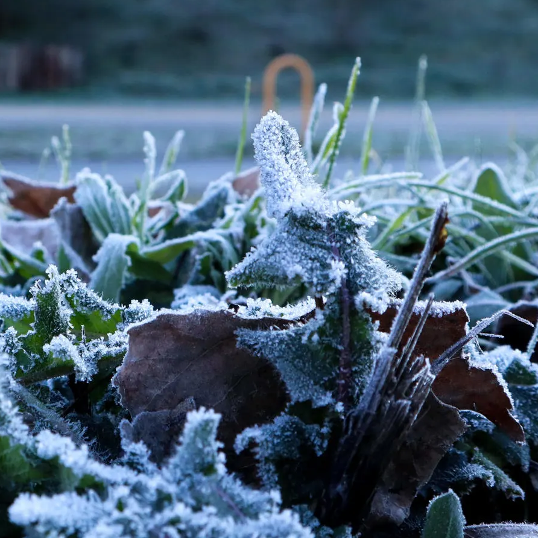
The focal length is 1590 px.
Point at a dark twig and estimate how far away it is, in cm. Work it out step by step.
Position in the image: (383, 403)
Opposite edges: (339, 523), (446, 208)
Apparent span = √((446 − 339)² + (523 − 208)²) = 333 px
Real span ≈ 8.8 cm
Depth = focal length × real span / apparent span = 1590 × 8.8 / 333 = 42.0 cm
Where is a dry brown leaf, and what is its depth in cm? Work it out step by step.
Position in the image: (198, 373)
Opposite edges: (119, 368), (279, 377)
Apparent span = √((279 − 119)² + (377 − 368)²) = 160 px
Real span ≈ 4.6 cm
Depth = focal length × real span / apparent span = 1590 × 4.6 / 160 = 45.7 cm
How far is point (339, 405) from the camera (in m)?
0.418
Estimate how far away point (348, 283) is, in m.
0.422
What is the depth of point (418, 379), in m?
0.421
